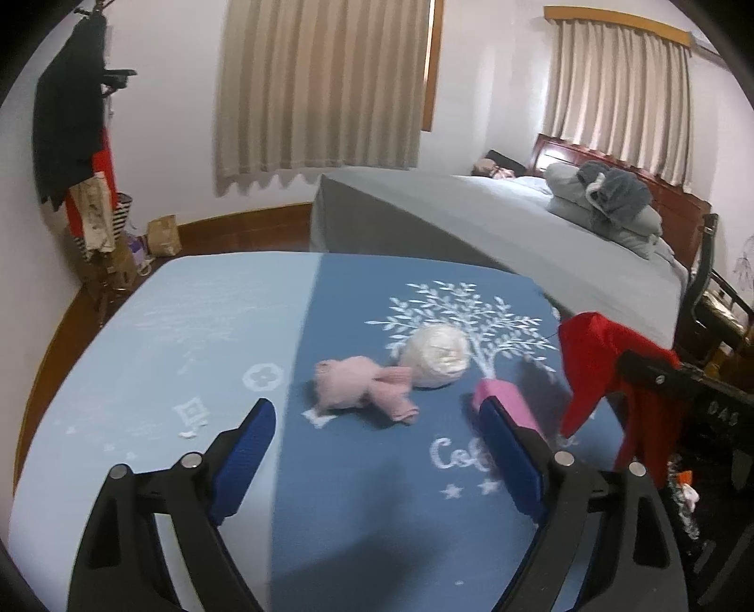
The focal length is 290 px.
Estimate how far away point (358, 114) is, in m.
1.656
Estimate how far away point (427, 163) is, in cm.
226.4
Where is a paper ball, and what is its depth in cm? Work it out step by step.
Position in the image: (436, 353)
Edge pixels: (424, 326), (444, 385)
Size in pixels = √((444 − 424)² + (385 − 326)²) = 62 px
Real size ≈ 4.9 cm
Depth = focal length × real size / size in pixels = 290 × 4.9 / 62 = 22.9 cm
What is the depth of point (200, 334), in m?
0.252
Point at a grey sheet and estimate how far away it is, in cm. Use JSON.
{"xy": [483, 221], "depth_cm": 82.6}
